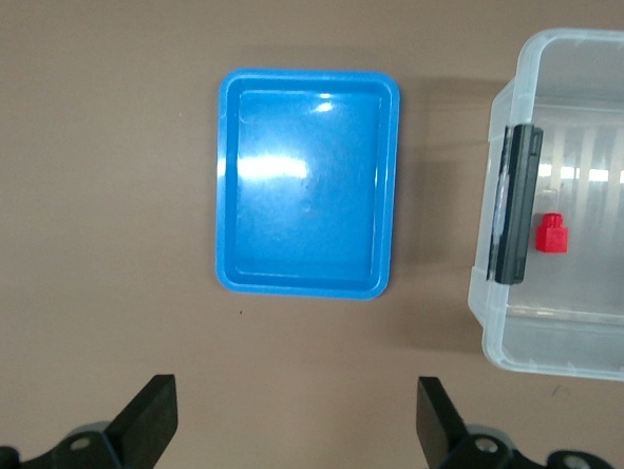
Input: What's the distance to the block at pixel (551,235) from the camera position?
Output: ~0.575 metres.
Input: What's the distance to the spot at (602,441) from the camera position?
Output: ~0.634 metres.
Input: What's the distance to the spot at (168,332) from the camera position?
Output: ~0.676 metres.
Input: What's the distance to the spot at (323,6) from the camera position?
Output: ~0.611 metres.
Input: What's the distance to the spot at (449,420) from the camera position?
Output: ~0.115 metres.
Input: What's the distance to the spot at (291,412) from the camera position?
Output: ~0.672 metres.
